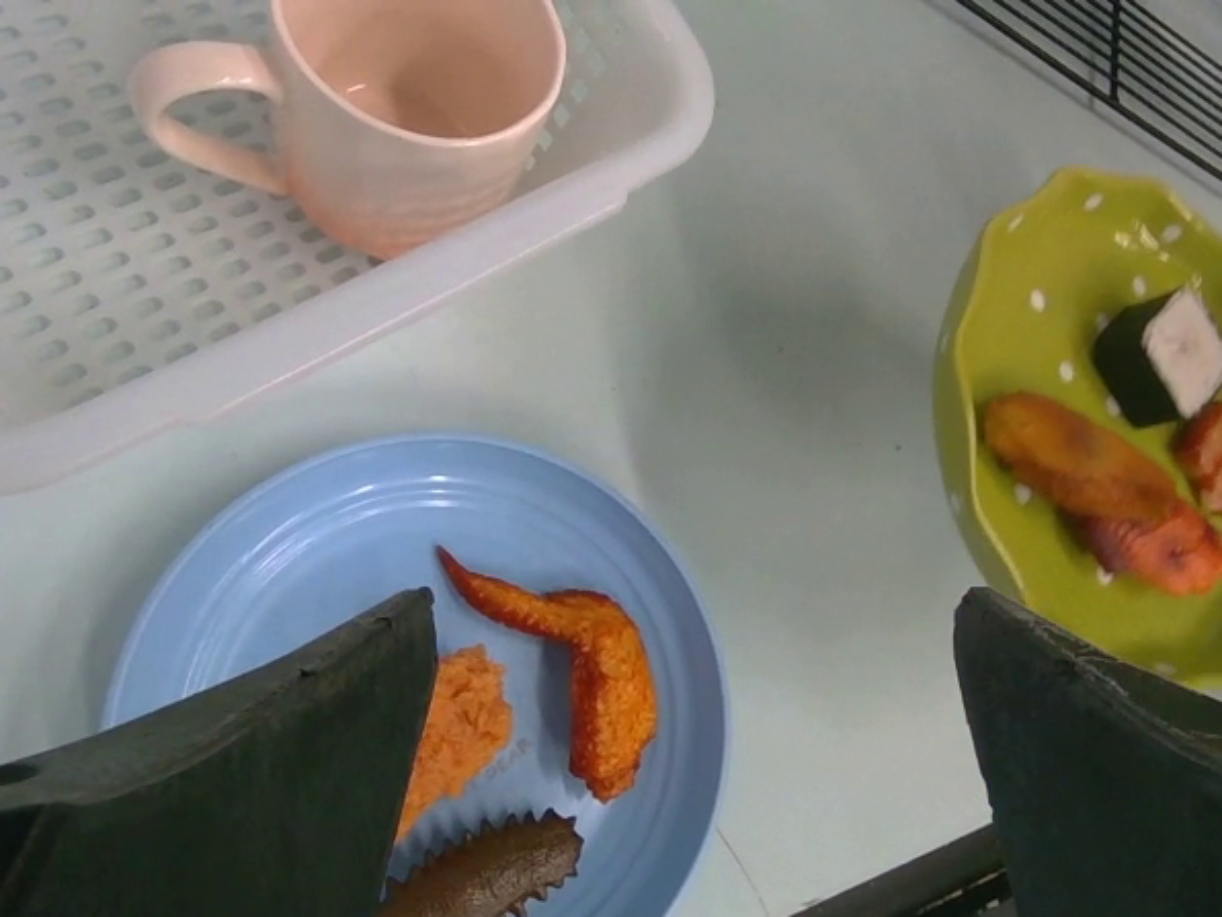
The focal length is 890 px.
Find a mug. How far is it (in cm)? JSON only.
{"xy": [411, 83], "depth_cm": 34.6}
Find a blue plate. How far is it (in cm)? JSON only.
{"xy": [314, 548], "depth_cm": 29.8}
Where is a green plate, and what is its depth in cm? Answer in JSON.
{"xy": [1104, 241], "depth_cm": 33.8}
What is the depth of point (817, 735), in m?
0.376
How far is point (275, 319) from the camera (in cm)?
21.9
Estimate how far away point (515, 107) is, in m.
0.311
